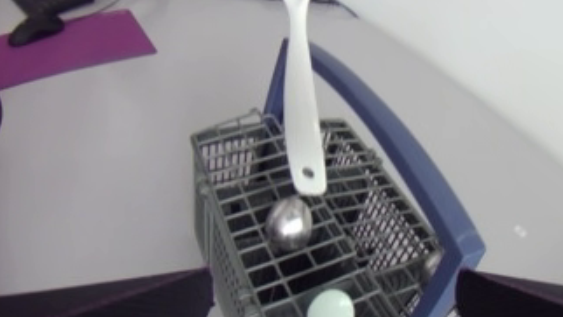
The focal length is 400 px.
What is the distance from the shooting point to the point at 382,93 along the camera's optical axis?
2.269 ft

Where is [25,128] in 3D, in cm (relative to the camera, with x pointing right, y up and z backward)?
(-36.0, 4.4, -47.1)

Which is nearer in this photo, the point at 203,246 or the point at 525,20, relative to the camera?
the point at 203,246

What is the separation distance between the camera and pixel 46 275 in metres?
0.322

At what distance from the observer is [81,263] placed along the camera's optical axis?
0.341 meters

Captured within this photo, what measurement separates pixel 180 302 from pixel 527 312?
0.073 m

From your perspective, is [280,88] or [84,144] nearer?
[280,88]

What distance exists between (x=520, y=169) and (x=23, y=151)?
29.80 inches

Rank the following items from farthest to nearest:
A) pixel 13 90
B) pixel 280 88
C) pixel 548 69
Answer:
1. pixel 548 69
2. pixel 13 90
3. pixel 280 88

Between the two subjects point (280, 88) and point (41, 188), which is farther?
point (41, 188)

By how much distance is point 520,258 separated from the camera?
43.0cm

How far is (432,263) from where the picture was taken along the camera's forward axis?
0.242 m

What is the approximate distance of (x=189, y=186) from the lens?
0.443 m

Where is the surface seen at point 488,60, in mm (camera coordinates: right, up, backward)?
(428, 213, -738)

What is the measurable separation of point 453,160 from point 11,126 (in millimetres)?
658

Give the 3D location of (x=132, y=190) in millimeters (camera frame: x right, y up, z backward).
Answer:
(-168, -33, -423)

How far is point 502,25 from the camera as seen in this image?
2.251ft

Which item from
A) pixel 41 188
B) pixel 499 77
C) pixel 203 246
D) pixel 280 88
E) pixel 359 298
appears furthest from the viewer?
pixel 499 77

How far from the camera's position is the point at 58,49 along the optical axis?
25.06 inches

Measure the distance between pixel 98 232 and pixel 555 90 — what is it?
2.541 ft

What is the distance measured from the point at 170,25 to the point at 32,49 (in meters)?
0.293

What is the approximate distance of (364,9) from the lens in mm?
1008

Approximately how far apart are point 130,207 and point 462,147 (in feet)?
1.659
